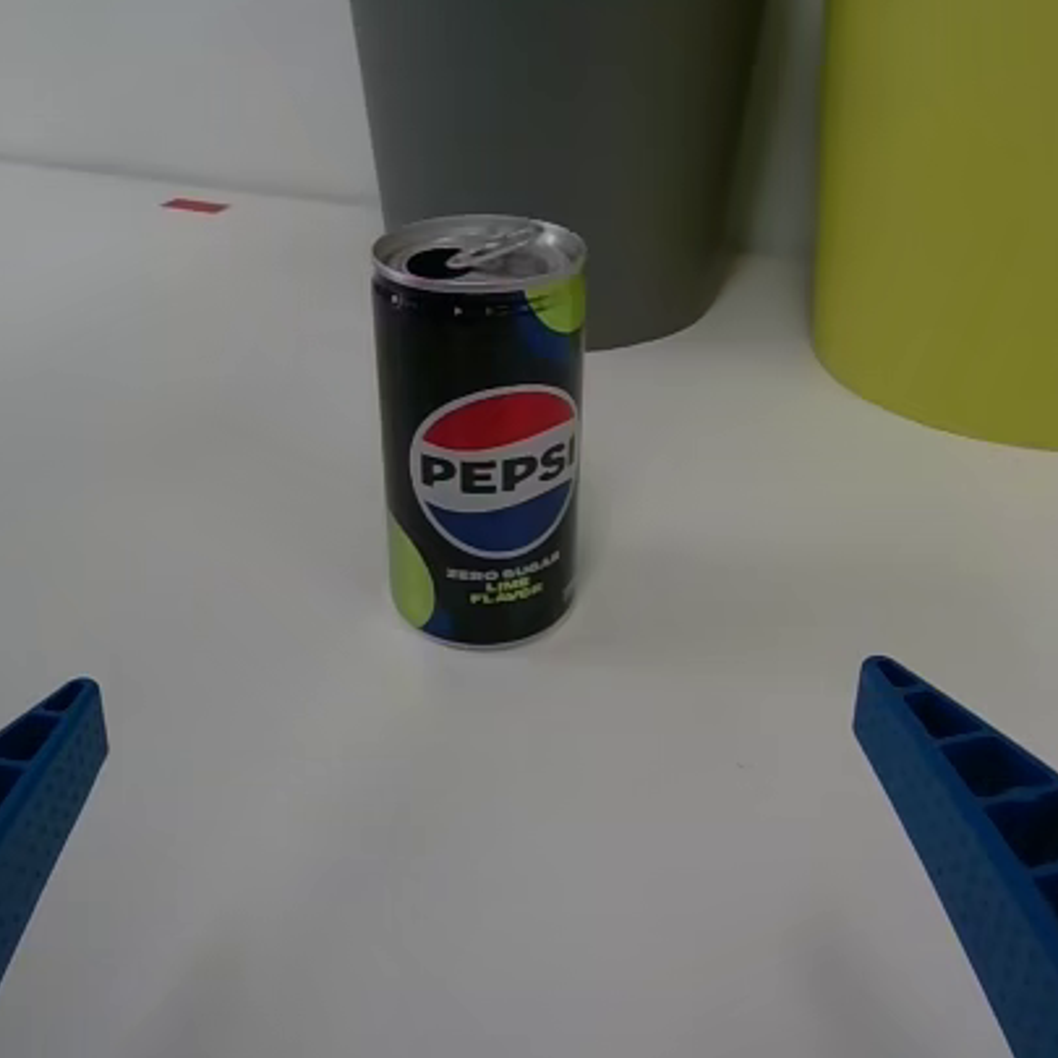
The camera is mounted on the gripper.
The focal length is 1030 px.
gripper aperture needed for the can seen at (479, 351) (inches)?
Roughly 1.9 in.
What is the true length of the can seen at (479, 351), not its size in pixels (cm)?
I'd guess 11.1 cm.
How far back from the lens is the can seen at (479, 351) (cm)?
Looks like 23.2 cm.
